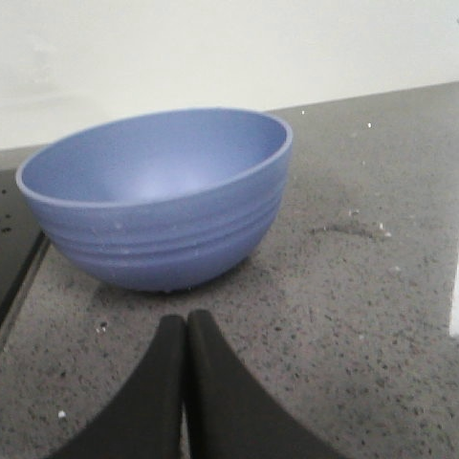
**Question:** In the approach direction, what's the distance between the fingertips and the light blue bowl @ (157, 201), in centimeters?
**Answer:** 9.2 centimeters

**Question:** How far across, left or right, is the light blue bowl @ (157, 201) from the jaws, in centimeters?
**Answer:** Left 1.3 centimeters

